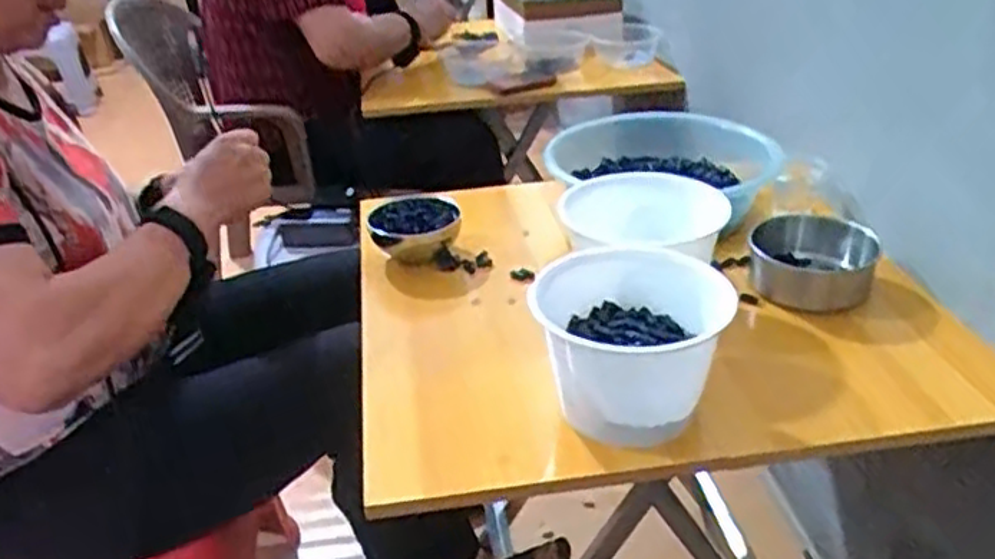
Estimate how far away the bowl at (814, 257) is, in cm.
93.3
